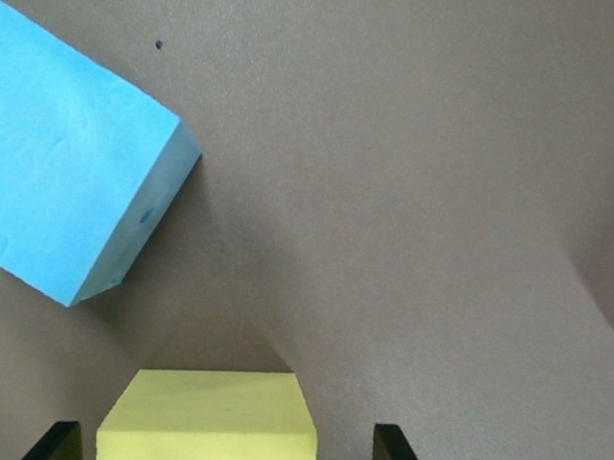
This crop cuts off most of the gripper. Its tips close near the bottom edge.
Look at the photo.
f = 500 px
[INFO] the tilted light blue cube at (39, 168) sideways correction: left by 5 cm
